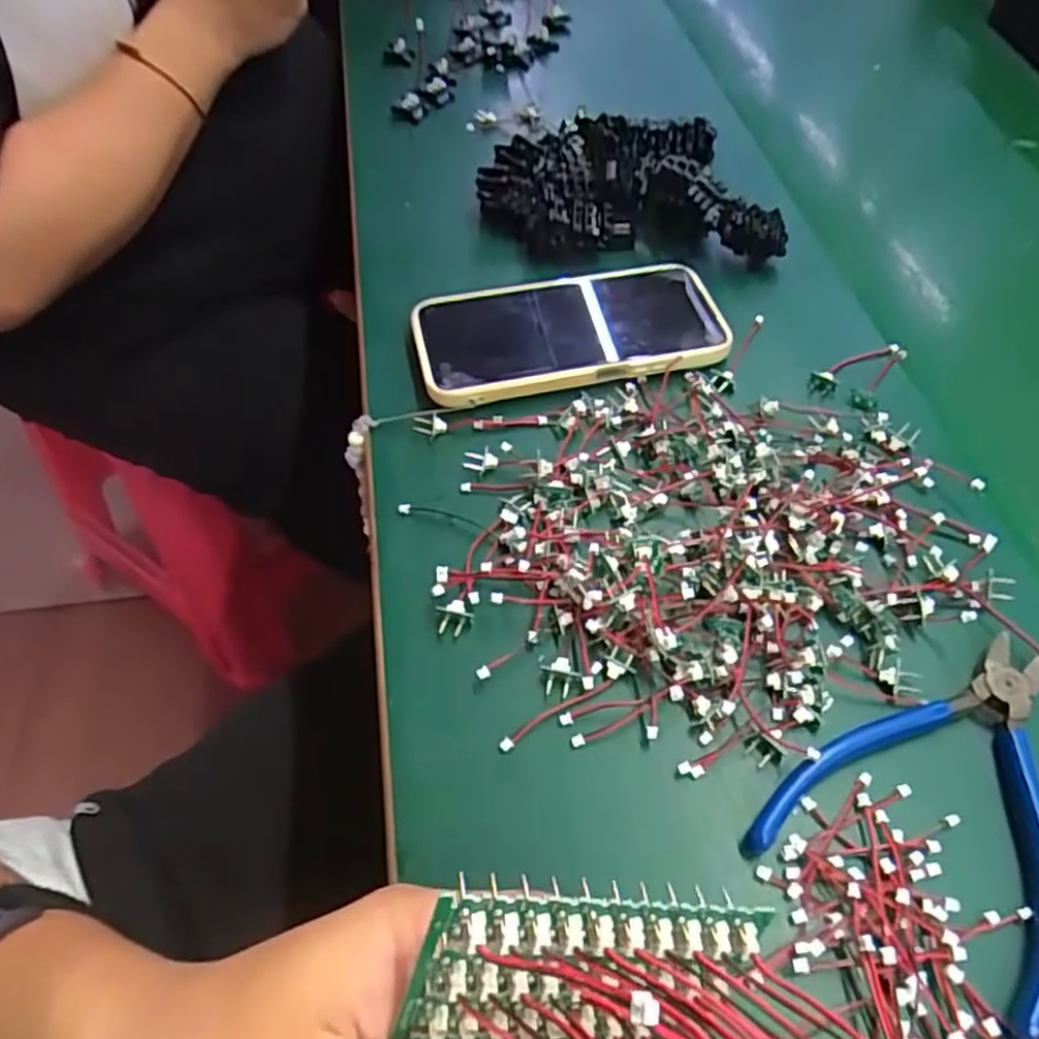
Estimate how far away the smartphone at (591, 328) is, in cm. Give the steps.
Opposite edges: (417, 359), (718, 307)
True size across the line of sight ≈ 16.9 cm
Size in pixels = sqrt((718 - 417)^2 + (359 - 307)^2) = 305 px
Focal length ≈ 760 px
Distance = focal length * true size / size in pixels = 760 * 16.9 / 305 = 42.1 cm
